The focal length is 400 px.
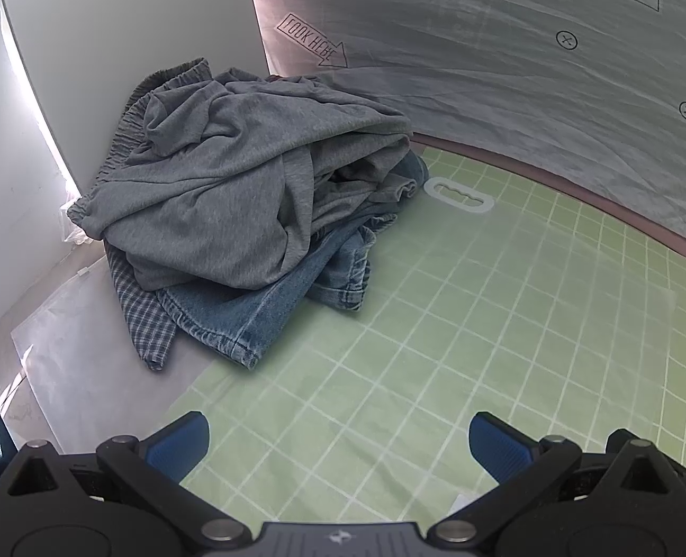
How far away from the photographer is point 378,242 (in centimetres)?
45.1

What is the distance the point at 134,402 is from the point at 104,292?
0.576ft

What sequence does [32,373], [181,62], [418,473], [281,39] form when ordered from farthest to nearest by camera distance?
[281,39] → [181,62] → [32,373] → [418,473]

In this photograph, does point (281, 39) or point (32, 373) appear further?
point (281, 39)

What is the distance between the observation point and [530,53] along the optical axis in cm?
44.4

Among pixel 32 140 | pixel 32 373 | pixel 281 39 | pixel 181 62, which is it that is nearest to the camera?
pixel 32 373

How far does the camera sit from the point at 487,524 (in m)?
0.057

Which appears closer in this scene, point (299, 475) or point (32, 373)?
point (299, 475)

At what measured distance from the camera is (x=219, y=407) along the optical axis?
318 mm

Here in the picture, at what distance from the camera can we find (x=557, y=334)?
1.157 feet

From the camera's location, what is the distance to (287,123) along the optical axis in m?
0.382

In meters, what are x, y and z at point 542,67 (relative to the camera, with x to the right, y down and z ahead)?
(0.277, -0.304, 0.449)

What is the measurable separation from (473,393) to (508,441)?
0.224 meters

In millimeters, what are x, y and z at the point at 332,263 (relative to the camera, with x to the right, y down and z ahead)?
(-11, -15, 395)

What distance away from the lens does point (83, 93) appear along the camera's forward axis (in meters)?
0.388

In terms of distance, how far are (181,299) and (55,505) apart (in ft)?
1.135

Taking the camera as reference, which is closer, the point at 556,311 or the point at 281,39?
the point at 556,311

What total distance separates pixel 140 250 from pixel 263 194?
13.7 cm

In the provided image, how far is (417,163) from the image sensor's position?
521 millimetres

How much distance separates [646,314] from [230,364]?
45.9 cm

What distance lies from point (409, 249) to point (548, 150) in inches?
11.63

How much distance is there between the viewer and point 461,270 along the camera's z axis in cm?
41.7

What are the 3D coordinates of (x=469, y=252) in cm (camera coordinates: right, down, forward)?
(14.4, -3.2, 43.6)
